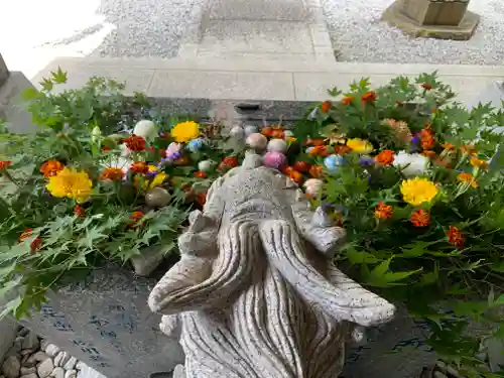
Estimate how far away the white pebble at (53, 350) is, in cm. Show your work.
Edges: (46, 346), (57, 354)
Physical size ~ 4.6 cm
Size in the image = sqrt((57 - 46)**2 + (354 - 346)**2) = 14 px
Focal length ~ 450 px
Distance = focal length * physical size / size in the image = 450 * 4.6 / 14 = 147.9 cm
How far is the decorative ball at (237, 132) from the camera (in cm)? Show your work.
Edges: (229, 132), (244, 132)
Physical size ~ 4.3 cm
Size in the image = 244 - 229 = 15 px
Distance = focal length * physical size / size in the image = 450 * 4.3 / 15 = 129.0 cm
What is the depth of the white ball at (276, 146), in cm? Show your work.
Edges: (267, 145), (286, 145)
Physical size ~ 5.7 cm
Size in the image = 286 - 267 = 19 px
Distance = focal length * physical size / size in the image = 450 * 5.7 / 19 = 135.0 cm
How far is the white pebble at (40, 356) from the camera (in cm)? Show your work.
Edges: (34, 359), (45, 353)
Physical size ~ 4.4 cm
Size in the image = sqrt((45 - 34)**2 + (359 - 353)**2) = 13 px
Distance = focal length * physical size / size in the image = 450 * 4.4 / 13 = 152.3 cm
